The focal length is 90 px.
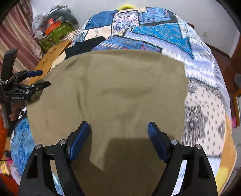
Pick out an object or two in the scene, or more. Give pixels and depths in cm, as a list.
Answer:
- pants (113, 90): 14.7 cm

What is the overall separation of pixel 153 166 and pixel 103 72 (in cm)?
17.6

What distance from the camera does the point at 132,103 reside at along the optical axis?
0.458 ft

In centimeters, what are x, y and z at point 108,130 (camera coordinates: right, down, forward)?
(-1.3, 4.1, 12.1)

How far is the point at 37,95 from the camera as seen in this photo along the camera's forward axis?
0.530ft

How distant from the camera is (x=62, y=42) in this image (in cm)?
63.0

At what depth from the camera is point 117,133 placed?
11.8cm

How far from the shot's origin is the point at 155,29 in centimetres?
26.3

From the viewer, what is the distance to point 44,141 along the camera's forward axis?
0.356ft

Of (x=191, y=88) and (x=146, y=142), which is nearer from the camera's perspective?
(x=146, y=142)

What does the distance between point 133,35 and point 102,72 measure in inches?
7.65

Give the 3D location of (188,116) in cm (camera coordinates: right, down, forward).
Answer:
(16.2, 3.8, 16.8)

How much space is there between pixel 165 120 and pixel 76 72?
0.19m

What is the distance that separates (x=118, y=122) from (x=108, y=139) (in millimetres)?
27

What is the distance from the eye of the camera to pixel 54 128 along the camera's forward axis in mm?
122

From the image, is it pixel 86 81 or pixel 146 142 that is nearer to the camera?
pixel 146 142

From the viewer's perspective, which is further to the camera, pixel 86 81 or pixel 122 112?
pixel 86 81

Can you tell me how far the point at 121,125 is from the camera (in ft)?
0.41
